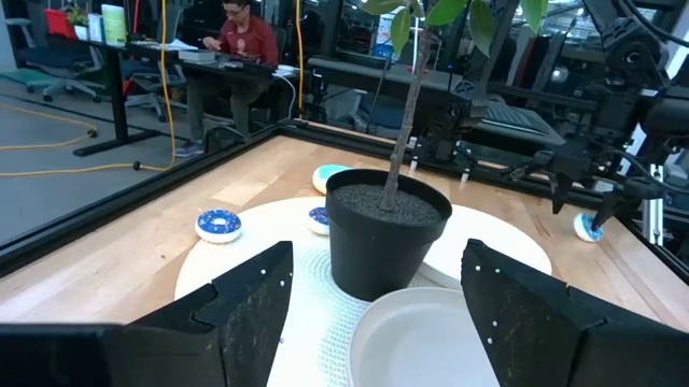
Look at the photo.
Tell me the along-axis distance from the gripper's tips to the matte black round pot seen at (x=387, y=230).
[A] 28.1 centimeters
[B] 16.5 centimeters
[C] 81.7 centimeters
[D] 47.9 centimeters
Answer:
[B]
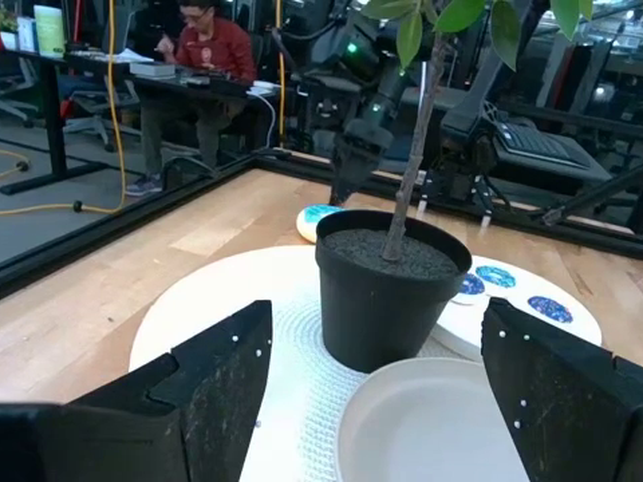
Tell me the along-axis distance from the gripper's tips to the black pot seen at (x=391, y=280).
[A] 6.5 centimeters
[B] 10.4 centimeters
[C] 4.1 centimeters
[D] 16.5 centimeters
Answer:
[D]
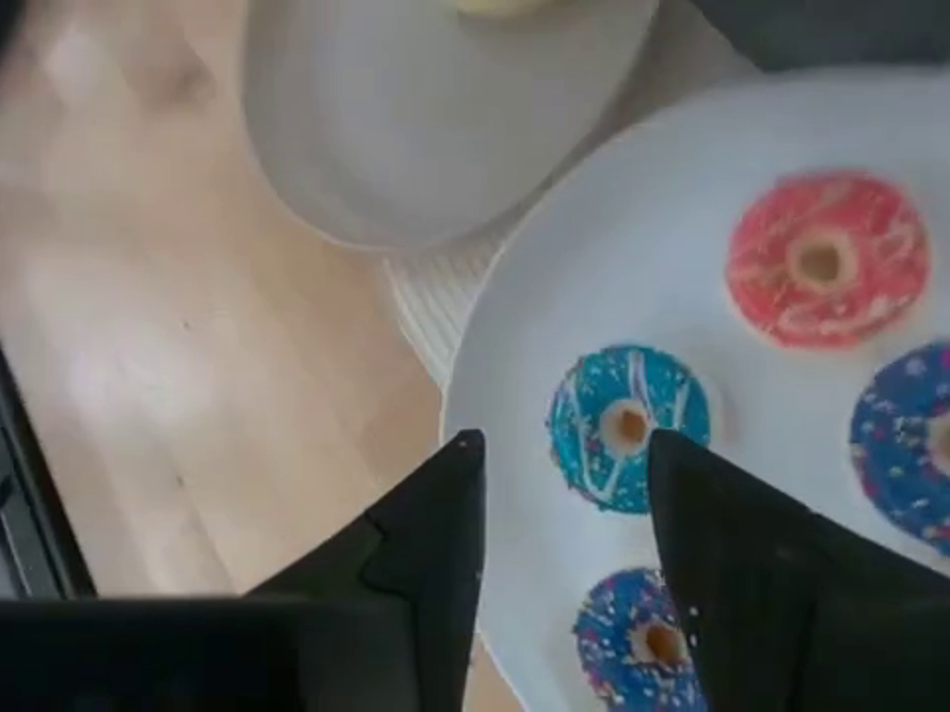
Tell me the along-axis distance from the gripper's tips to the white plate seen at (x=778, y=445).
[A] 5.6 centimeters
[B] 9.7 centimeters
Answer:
[A]
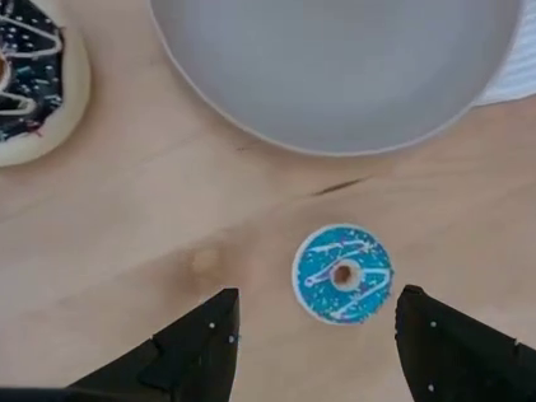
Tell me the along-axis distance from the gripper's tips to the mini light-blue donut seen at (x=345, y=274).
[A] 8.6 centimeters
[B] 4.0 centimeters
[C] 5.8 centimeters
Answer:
[A]
